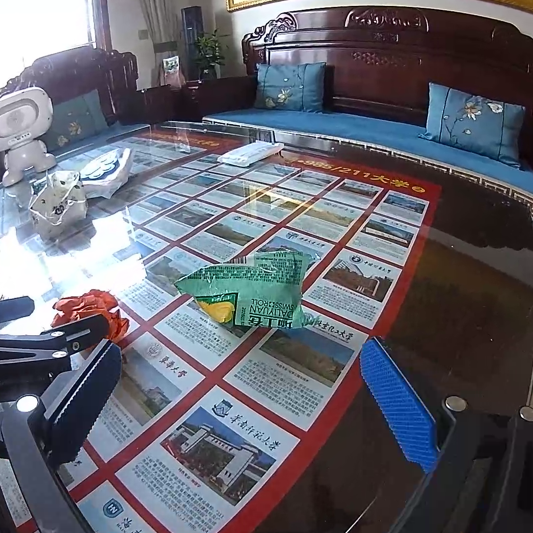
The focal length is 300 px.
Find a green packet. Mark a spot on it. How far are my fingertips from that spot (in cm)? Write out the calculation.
Where the fingertips would meet: at (241, 339), depth ≈ 12.9 cm
Green packet: at (255, 291), depth ≈ 23.3 cm
Ahead = object depth - fingertip depth = 23.3 - 12.9 = 10.4 cm
Right of the fingertips ≈ 1.2 cm
Down from the fingertips ≈ -1.0 cm
Total distance = √(ahead² + right² + down²) = √(10.4² + 1.2² + (-1.0)²) = 10.5 cm
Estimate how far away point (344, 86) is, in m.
1.460
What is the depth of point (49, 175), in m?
0.441
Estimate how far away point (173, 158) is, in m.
0.689
